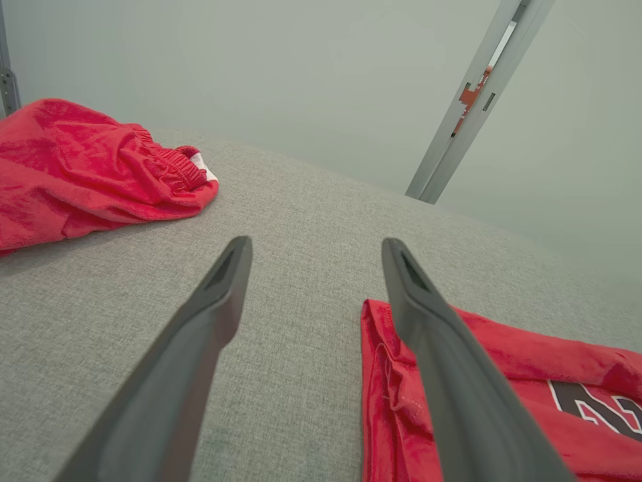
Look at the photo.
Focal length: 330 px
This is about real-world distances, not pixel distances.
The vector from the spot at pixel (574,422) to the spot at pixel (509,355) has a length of 51 millimetres.
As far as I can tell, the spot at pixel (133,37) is 630 millimetres from the camera.
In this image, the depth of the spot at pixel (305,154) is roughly 737 millimetres.
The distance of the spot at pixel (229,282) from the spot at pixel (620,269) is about 1068 millimetres.
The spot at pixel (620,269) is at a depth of 823 millimetres.
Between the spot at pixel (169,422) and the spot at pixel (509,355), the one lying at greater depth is the spot at pixel (509,355).
